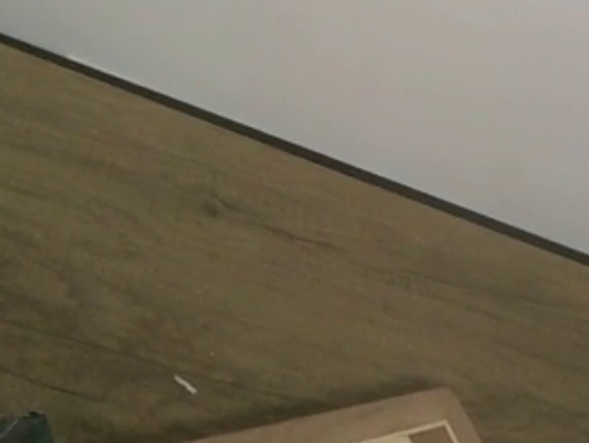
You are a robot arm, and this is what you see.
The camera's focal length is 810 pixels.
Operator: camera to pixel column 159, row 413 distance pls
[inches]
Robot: 18.1 inches
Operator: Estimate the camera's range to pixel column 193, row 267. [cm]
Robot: 54.0 centimetres
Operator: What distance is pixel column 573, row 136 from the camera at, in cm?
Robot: 67.8 centimetres
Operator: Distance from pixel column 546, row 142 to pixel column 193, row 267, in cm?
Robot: 33.3 centimetres
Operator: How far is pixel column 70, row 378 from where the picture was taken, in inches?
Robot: 17.8 inches
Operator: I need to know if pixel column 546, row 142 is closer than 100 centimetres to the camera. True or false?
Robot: true
